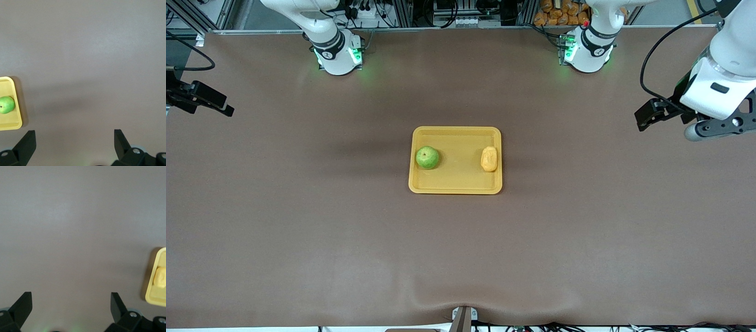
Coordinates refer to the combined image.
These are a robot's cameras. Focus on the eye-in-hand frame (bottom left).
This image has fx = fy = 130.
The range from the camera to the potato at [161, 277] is 22.4 inches.
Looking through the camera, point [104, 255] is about 23.8 inches away.
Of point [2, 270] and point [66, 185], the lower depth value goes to point [66, 185].
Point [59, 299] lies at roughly 25.8 inches from the camera.
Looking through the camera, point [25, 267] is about 25.4 inches away.
